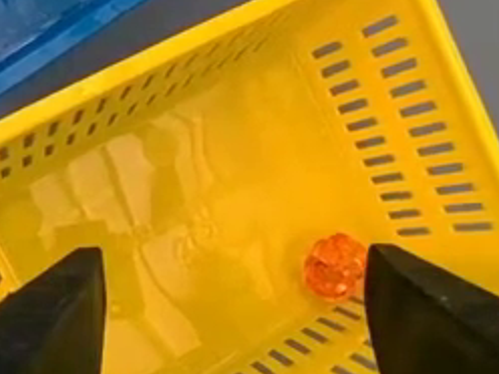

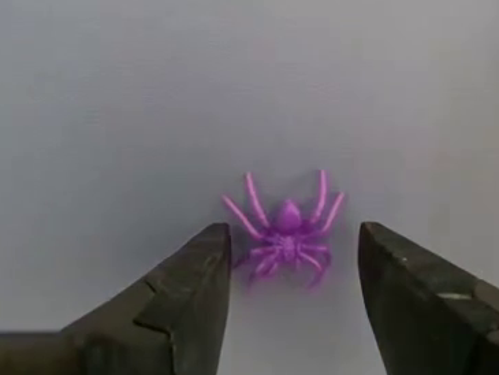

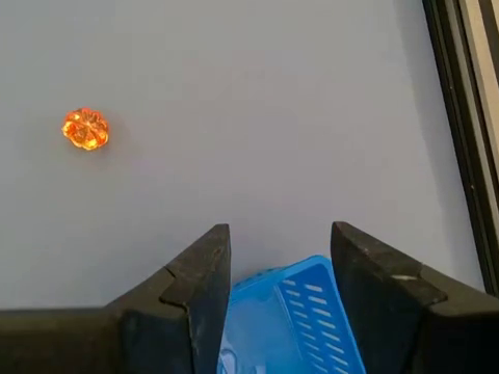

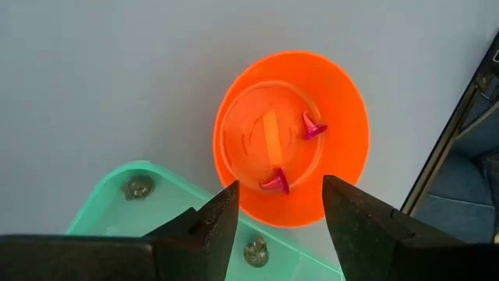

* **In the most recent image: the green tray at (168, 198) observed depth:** 7.4 in.
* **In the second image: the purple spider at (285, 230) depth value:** 4.2 in.
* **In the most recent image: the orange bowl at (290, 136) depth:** 8.5 in.
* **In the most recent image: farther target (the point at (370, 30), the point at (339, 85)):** The point at (370, 30).
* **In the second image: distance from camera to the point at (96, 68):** 3.6 in.
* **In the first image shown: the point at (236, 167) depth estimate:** 8.9 in.
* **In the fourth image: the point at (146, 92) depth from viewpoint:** 6.9 in.
